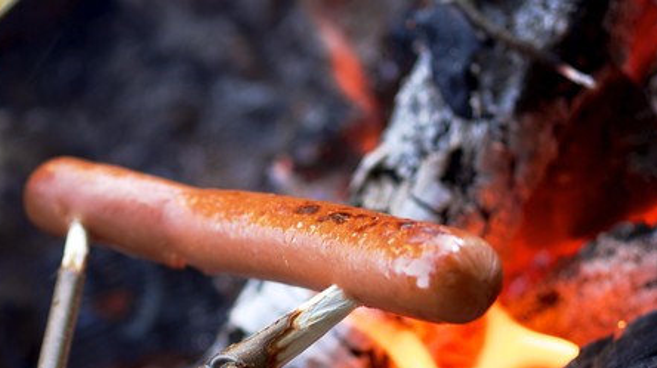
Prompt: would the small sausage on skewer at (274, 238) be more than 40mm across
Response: no

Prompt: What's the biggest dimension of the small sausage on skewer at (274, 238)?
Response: 125mm

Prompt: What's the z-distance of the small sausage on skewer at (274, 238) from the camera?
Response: 347mm

